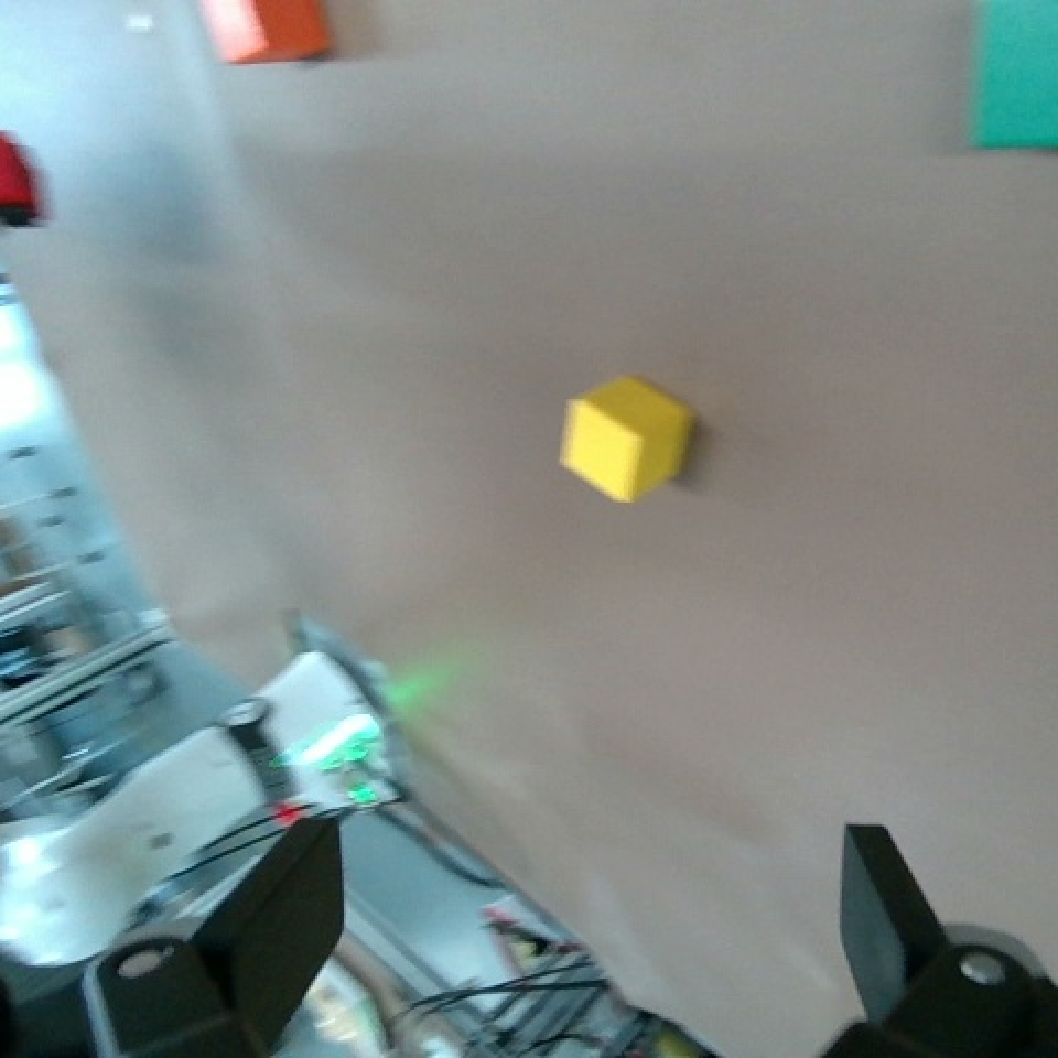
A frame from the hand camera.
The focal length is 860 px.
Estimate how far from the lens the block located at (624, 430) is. 46.2 centimeters
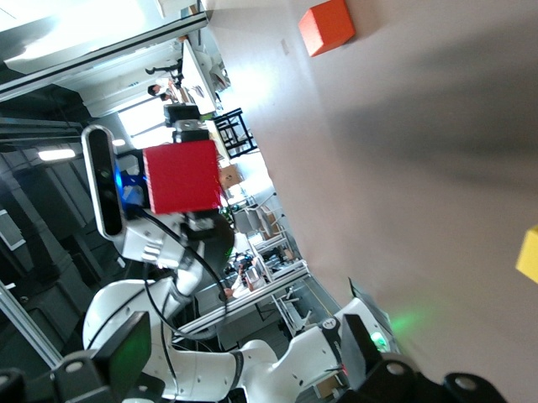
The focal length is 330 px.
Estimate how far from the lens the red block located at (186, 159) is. 30.1 centimeters
